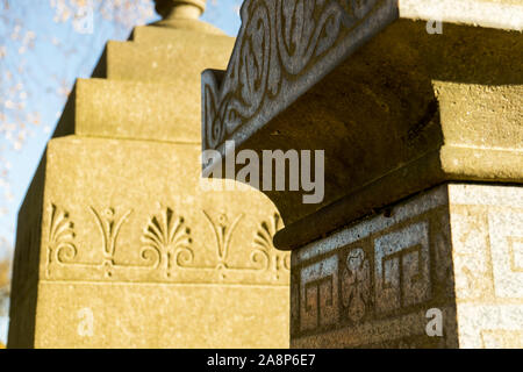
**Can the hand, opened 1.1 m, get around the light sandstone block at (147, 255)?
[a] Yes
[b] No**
[a]

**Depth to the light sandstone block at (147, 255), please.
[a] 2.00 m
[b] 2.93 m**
[b]

